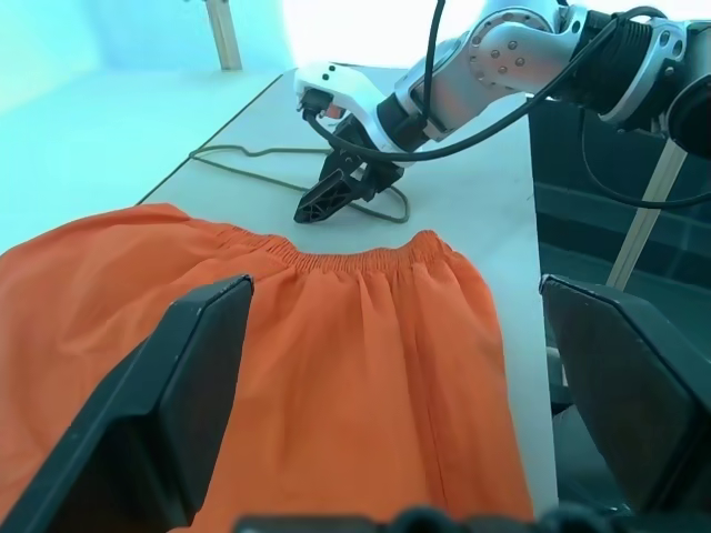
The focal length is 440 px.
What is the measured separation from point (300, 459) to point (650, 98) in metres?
0.302

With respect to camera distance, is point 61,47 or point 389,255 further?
point 61,47

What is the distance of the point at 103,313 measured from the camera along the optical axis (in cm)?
29.3

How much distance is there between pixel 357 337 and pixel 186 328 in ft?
0.660

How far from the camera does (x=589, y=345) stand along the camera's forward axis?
8.4 centimetres

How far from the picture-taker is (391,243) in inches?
14.77

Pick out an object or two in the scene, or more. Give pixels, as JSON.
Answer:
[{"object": "wire hanger", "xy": [253, 174]}]

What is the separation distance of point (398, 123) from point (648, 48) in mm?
167

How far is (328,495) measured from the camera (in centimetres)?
20.9

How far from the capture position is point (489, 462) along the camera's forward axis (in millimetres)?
204

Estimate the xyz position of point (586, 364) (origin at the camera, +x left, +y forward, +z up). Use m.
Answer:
(-0.046, 0.085, -0.019)

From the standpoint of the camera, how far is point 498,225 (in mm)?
380

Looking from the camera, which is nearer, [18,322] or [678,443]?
[678,443]

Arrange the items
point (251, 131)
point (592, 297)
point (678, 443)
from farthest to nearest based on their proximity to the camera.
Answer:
point (251, 131), point (592, 297), point (678, 443)

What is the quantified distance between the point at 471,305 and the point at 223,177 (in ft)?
1.075

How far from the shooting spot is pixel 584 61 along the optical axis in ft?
0.890

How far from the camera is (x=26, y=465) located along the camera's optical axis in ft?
0.735

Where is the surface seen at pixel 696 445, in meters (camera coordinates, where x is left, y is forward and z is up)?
(-0.048, 0.060, -0.025)
